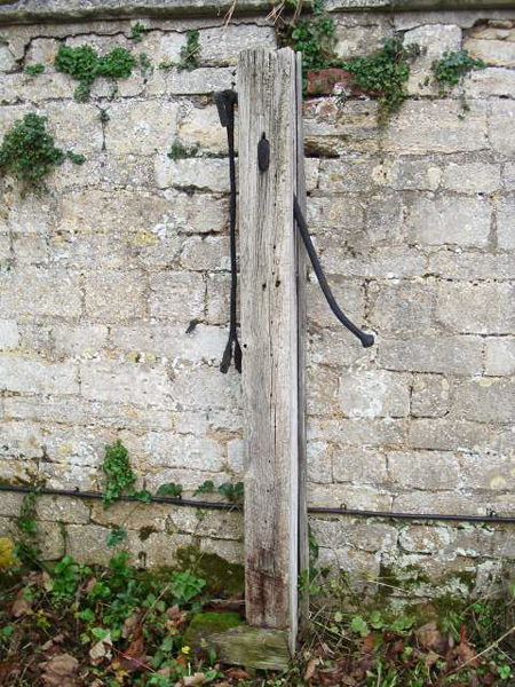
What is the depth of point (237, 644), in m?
2.549
